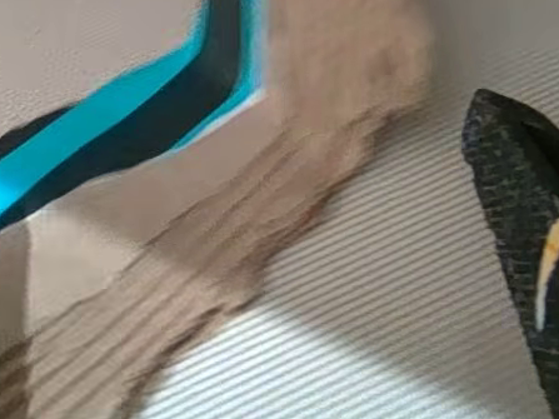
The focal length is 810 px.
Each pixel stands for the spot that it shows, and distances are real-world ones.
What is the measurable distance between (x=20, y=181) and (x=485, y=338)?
7.8 cm

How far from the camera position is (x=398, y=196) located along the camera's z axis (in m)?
0.130

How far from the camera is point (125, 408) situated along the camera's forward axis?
11.2 centimetres

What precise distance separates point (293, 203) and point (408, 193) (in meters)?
0.018

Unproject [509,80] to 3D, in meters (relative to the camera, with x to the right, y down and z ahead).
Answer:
(0.040, -0.023, 0.151)

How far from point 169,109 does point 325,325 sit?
5.1cm

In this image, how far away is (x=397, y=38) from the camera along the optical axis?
0.143 meters

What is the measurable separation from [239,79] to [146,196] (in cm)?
3.0

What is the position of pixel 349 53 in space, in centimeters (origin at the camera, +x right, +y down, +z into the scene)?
(1.2, -2.8, 14.4)

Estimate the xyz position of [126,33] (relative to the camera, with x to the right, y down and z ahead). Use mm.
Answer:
(-31, -35, 157)

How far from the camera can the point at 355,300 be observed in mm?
120

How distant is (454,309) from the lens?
4.64 inches

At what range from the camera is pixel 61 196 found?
5.28 inches

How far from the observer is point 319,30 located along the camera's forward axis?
0.478 feet

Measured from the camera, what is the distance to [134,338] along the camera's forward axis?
11.8 cm

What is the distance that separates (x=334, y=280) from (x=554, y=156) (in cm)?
3.4

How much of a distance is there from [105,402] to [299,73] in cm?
6.7

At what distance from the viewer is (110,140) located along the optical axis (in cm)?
14.1
